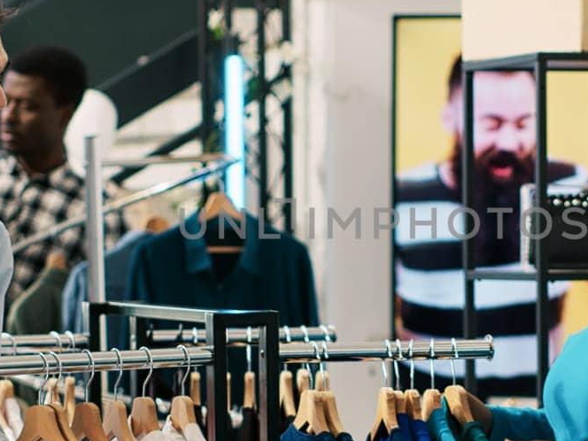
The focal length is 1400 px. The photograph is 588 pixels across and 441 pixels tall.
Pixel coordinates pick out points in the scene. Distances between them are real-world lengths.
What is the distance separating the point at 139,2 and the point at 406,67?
401 centimetres

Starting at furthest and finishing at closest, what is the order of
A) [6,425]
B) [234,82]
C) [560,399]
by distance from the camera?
[234,82], [6,425], [560,399]

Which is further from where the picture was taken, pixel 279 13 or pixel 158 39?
pixel 158 39

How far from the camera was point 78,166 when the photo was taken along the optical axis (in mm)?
5740

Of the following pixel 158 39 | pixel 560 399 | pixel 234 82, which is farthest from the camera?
pixel 158 39

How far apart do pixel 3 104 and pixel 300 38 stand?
4.55 m

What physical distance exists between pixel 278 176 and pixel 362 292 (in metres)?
1.19

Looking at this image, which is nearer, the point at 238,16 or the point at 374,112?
the point at 374,112

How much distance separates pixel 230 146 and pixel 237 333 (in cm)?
325

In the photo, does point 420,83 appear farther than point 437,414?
Yes

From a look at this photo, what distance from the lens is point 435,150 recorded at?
20.6ft

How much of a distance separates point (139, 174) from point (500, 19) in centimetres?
452

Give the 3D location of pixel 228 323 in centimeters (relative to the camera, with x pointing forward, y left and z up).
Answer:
(247, 12, -18)

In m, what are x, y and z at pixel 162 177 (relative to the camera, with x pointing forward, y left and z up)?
(8.25, 0.77, 0.25)

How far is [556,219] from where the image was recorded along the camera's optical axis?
12.2 feet

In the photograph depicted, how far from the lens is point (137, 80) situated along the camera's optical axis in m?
8.24

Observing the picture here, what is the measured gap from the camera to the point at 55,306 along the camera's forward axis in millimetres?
4441

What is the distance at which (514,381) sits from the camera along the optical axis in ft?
20.5

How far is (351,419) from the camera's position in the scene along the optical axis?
6.28 m

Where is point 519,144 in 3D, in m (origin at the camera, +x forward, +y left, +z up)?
(6.22, -1.01, 0.34)

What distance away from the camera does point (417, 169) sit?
20.6 feet

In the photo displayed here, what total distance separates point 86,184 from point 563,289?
9.48 ft

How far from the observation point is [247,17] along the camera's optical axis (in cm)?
819
